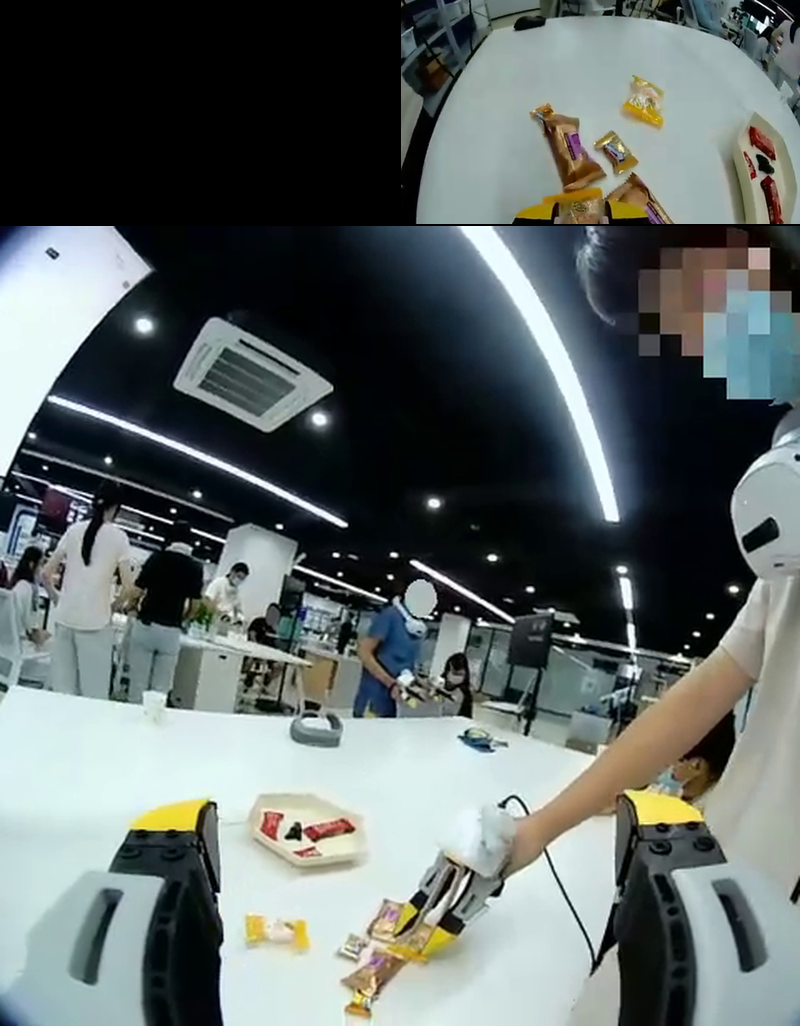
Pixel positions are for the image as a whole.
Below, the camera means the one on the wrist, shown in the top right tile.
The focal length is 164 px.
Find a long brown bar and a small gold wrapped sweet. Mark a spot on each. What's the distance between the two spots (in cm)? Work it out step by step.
Long brown bar: pixel (566, 148), depth ≈ 14.7 cm
Small gold wrapped sweet: pixel (616, 151), depth ≈ 15.9 cm
Gap in the image plane ≈ 4.8 cm
Depth gap = 15.9 − 14.7 = 1.2 cm
Distance = √(gap in the image plane² + depth gap²) = √(4.8² + 1.2²) = 4.9 cm
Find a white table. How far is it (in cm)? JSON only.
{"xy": [525, 74], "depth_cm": 24.8}
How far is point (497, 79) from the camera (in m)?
0.245
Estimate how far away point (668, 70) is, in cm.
26.1
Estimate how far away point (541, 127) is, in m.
0.183
